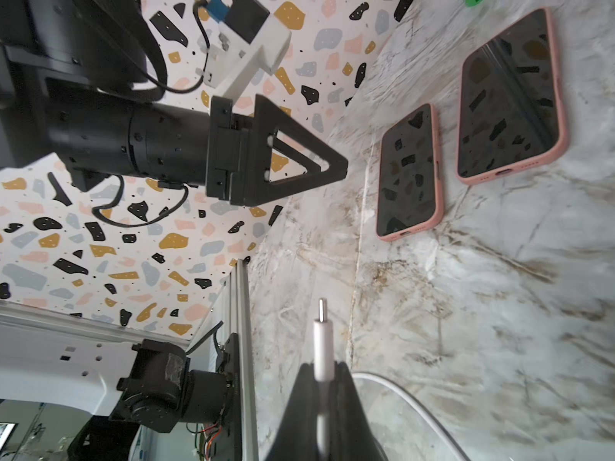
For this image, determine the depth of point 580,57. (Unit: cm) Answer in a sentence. Point 580,57 lies at roughly 17.7 centimeters from the camera.
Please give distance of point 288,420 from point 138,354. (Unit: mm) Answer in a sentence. The straight-line distance between point 288,420 and point 138,354 is 384 millimeters.
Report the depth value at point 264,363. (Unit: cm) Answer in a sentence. The z-distance from the camera to point 264,363 is 37.7 centimeters.
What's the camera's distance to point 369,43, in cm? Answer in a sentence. Point 369,43 sits 52.6 centimeters from the camera.
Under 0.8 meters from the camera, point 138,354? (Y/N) Y
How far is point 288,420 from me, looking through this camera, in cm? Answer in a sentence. The camera is separated from point 288,420 by 6.8 centimeters.
